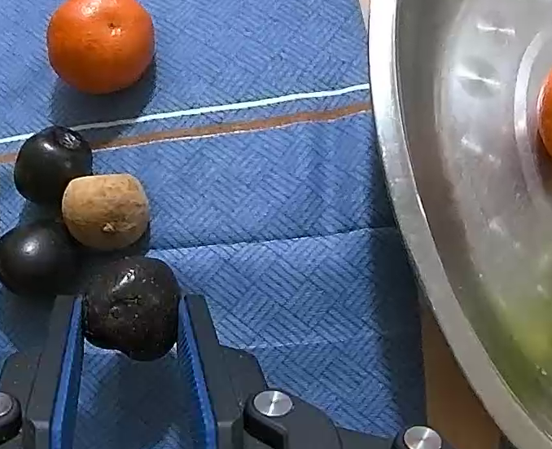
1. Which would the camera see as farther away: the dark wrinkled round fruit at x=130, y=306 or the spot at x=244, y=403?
dark wrinkled round fruit at x=130, y=306
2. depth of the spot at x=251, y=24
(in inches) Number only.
6.7
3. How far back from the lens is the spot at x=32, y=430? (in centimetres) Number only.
6.9
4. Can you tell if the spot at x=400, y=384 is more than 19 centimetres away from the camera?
No
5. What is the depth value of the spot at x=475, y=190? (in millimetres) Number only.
157
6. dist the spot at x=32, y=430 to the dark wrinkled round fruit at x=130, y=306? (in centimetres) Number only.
4.8
